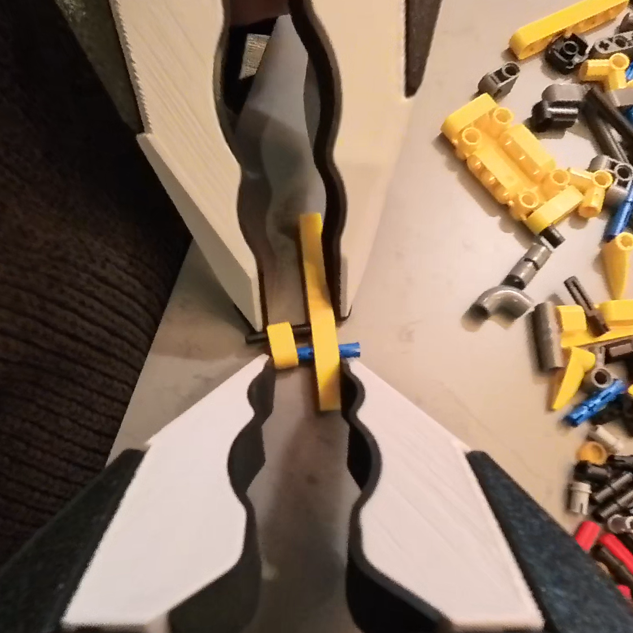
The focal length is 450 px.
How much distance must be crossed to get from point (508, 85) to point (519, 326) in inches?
3.88

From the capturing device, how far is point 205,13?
0.119 meters

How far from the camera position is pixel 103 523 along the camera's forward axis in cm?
7.2

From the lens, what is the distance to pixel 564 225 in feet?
0.610

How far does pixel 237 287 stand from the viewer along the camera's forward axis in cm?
14.4

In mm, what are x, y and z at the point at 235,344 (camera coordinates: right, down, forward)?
(-28, 12, 158)

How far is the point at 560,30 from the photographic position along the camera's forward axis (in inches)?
8.40

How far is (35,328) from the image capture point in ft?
0.410

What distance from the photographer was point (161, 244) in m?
0.163

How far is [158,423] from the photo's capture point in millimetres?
144

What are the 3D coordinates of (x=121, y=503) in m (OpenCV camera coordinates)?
(-0.035, 0.034, 0.076)

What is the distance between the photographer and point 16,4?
0.425 feet

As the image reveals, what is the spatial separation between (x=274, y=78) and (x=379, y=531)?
185 mm

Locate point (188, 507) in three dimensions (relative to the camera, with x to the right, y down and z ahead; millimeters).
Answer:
(-23, 35, 75)

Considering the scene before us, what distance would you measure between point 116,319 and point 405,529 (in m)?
0.113
